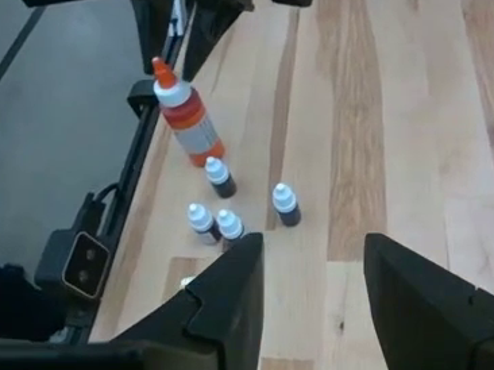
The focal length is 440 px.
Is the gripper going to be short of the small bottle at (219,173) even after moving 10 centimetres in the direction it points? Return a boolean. true
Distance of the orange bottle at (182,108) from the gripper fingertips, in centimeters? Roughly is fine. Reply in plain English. Around 27 centimetres, I'd say.
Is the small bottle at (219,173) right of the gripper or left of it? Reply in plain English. The small bottle at (219,173)? left.
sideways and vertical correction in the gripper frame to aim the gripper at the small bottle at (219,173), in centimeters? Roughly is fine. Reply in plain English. It's 6 centimetres left and 7 centimetres down.
